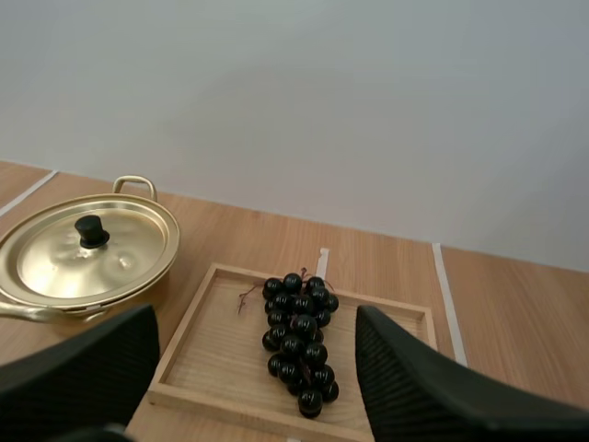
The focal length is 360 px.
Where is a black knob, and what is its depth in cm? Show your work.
Position in the image: (88, 226)
Endpoints: (87, 215), (97, 247)
Size in pixels = sqrt((97 - 87)^2 + (247 - 215)^2) = 34 px
Real size ≈ 3.2 cm
Distance = focal length * real size / size in pixels = 360 * 3.2 / 34 = 33.9 cm
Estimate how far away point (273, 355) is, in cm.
32.2
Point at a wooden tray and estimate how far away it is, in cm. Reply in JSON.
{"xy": [212, 373], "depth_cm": 33.3}
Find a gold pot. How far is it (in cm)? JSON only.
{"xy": [90, 252], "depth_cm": 34.4}
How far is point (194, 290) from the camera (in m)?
0.418
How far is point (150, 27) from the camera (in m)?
0.411
